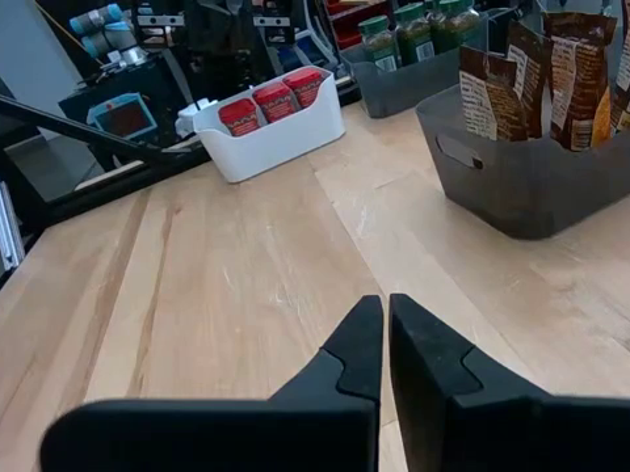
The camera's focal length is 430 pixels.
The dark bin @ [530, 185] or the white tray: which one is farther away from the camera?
The white tray
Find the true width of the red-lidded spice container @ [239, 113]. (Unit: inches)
1.8 inches
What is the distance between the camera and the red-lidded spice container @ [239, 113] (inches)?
21.3 inches
